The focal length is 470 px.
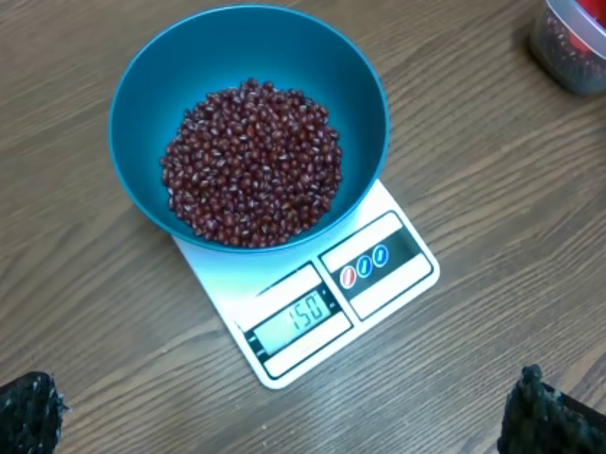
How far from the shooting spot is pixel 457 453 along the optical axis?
0.318 metres

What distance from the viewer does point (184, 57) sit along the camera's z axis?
31.9cm

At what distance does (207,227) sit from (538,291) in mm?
251

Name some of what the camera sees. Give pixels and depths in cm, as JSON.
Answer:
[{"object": "white scale", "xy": [366, 268], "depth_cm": 34.0}, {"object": "blue bowl", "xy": [145, 96], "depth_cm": 30.5}]

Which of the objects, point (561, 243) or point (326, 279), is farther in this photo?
point (561, 243)

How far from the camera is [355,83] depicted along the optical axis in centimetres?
31.3

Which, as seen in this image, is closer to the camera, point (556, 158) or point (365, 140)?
point (365, 140)

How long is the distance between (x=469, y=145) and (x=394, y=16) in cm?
14.5

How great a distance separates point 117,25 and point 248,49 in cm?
17.1

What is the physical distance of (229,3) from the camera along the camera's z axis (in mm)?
440

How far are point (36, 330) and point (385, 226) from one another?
0.871 feet

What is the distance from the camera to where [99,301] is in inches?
13.47

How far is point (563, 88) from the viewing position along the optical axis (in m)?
0.420

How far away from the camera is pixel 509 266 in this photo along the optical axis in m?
0.364

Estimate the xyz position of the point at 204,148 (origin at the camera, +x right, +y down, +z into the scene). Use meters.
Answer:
(-0.069, -0.055, 0.327)

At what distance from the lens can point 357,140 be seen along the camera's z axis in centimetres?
32.7

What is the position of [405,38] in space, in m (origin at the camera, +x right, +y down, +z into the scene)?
(0.093, -0.172, 0.433)

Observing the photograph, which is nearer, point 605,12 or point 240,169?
point 240,169
